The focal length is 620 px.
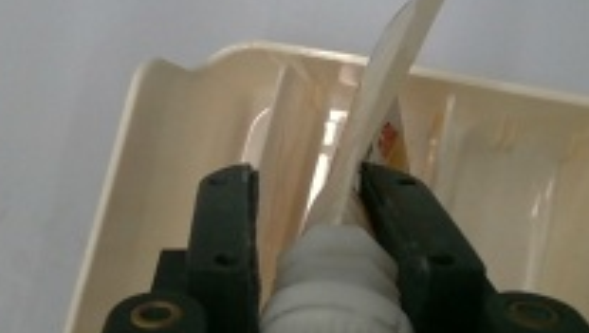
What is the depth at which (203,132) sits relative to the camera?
0.759 feet

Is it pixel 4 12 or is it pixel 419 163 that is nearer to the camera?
pixel 419 163

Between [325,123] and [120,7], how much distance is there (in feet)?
0.373

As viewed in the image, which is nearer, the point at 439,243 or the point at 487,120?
the point at 439,243

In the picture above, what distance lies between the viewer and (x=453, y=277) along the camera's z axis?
8.0 cm

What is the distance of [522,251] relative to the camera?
24.4 centimetres

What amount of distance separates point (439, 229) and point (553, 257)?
164mm

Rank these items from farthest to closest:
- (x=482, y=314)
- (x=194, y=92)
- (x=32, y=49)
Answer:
1. (x=32, y=49)
2. (x=194, y=92)
3. (x=482, y=314)

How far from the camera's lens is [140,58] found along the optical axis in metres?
0.281

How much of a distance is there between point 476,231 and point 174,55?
0.492ft

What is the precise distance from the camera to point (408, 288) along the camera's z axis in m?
0.085

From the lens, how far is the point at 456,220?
0.248m

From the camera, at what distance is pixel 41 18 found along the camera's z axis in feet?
0.958

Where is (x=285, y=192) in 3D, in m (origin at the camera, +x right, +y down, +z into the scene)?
(-0.004, 0.010, 0.247)

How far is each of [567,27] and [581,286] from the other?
107 millimetres

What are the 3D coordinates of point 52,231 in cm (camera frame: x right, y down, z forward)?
(-11.4, 3.1, 28.1)

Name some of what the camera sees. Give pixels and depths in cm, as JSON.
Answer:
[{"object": "tray", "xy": [553, 126], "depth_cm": 22.4}]

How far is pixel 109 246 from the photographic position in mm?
185
